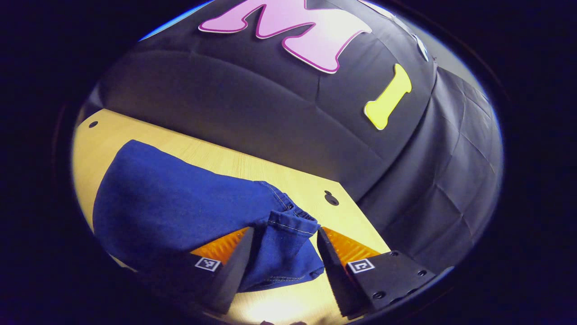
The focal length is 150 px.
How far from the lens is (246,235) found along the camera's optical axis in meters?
0.114

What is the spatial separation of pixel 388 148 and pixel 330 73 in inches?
16.04

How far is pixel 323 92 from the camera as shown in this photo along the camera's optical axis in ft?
0.937

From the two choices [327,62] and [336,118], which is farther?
[336,118]

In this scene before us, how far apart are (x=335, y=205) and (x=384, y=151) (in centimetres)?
32.1

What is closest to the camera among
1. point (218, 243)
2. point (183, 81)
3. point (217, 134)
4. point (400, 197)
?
point (218, 243)

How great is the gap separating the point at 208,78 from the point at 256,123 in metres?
0.172

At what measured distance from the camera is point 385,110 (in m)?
0.345

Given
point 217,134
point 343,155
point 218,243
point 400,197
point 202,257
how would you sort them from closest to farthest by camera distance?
point 202,257
point 218,243
point 217,134
point 343,155
point 400,197

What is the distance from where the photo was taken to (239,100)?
27.2 cm

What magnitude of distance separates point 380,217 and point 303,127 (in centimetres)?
65.6

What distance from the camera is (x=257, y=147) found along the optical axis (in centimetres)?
37.8

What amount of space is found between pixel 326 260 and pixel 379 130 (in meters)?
0.467

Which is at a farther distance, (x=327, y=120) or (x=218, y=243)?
(x=327, y=120)

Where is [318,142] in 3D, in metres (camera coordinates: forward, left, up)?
(0.393, -0.085, 0.073)

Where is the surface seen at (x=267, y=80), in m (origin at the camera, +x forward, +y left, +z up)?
(0.248, 0.042, 0.199)

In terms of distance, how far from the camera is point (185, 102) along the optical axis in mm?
242

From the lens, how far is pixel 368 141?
0.424 m

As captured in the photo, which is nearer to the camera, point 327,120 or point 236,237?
point 236,237

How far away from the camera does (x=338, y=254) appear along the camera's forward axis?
80 millimetres

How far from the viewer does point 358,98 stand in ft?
1.004

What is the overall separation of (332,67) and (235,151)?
344 millimetres

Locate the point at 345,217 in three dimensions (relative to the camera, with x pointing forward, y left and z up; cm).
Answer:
(36.1, -16.2, -16.7)
